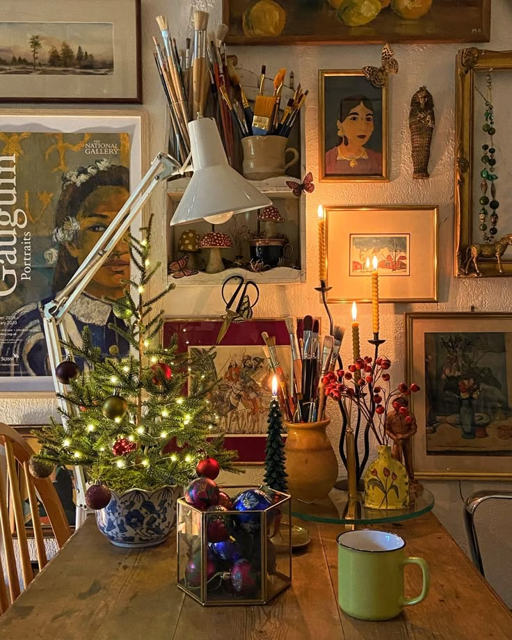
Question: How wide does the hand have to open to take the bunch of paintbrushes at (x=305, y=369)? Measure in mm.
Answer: roughly 114 millimeters

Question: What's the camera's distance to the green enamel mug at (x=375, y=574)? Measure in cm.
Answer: roughly 131.6 centimeters

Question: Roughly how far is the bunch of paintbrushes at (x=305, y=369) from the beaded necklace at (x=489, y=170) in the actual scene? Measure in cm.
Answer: roughly 53.8 centimeters

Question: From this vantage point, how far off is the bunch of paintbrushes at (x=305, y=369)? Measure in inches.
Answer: roughly 70.3 inches

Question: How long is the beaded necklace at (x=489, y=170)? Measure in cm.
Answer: roughly 32.5 centimeters

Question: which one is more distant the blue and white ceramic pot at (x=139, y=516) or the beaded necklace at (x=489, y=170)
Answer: the beaded necklace

